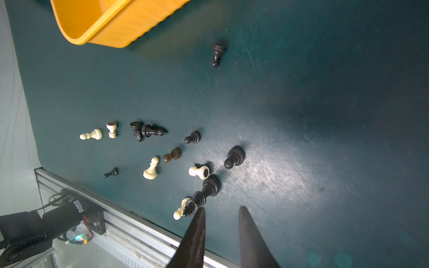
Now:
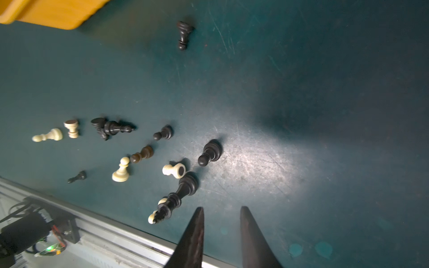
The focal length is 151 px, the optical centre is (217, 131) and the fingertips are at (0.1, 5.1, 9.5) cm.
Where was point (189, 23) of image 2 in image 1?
[222, 45]
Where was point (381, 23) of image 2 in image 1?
[400, 48]
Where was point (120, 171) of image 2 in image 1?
[150, 169]
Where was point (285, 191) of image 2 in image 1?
[304, 199]
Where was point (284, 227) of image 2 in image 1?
[302, 234]
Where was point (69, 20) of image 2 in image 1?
[122, 41]
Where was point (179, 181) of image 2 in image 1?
[204, 182]
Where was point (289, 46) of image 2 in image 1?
[311, 66]
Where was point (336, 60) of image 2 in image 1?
[356, 79]
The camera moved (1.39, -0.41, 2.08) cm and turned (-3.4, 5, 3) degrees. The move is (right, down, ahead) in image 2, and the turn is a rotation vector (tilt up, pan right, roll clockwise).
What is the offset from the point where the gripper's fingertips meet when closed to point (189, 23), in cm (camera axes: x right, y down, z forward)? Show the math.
Match in image 1: (222, 45)
Lens distortion: small
Without the rotation = (222, 45) rotated by (3.4, -5, -3) degrees = (204, 33)
Disparity in x = 204 − 189 = 15 px
Pixels from centre = 204 − 217 = -13 px
Depth = (focal length × move right − pixels from centre × move ahead) / disparity = (151 × 1.39 − (-13) × 2.08) / 15 = (209.89 − (-27.04)) / 15 = 236.93 / 15 = 15.8 cm
Right of the camera ≈ -2.9 cm
Down from the camera ≈ -10.6 cm
Offset = (right, down, depth) − fingertips = (-2.9, -10.6, 15.8) − (0.1, 5.1, 9.5) = (-3.0, -15.7, 6.3) cm
If I closed now, would that point be between the fingertips? no
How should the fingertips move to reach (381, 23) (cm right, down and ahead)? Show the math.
Match in image 1: (400, 48)
Lens distortion: small
Without the rotation = (400, 48) rotated by (3.4, -5, -3) degrees = (372, 36)
Disparity in y = 36 − 23 = 13 px
Pixels from centre = 36 − 131 = -95 px
Depth = (focal length × move down − pixels from centre × move ahead) / disparity = (151 × (-0.41) − (-95) × 2.08) / 13 = (-61.91 − (-197.6)) / 13 = 135.69 / 13 = 10.4 cm
Right of the camera ≈ 11.5 cm
Down from the camera ≈ -7.0 cm
Offset = (right, down, depth) − fingertips = (11.5, -7.0, 10.4) − (0.1, 5.1, 9.5) = (11.4, -12.1, 0.9) cm
If I closed now, would that point be between the fingertips? no
